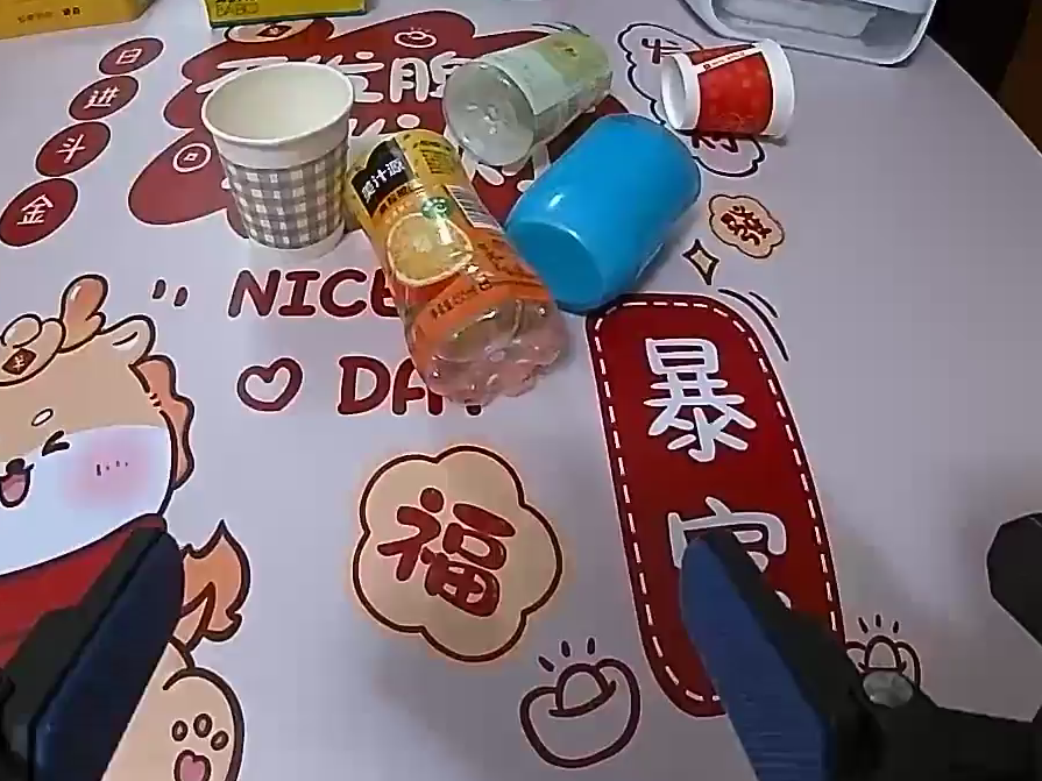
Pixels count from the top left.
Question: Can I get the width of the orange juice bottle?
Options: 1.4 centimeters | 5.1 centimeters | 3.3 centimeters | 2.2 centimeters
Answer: 5.1 centimeters

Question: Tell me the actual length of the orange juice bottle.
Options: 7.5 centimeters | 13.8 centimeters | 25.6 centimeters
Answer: 13.8 centimeters

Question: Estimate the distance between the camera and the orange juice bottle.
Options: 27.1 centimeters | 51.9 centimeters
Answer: 27.1 centimeters

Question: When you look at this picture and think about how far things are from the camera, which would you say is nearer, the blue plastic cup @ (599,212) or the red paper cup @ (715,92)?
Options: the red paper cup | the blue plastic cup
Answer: the blue plastic cup

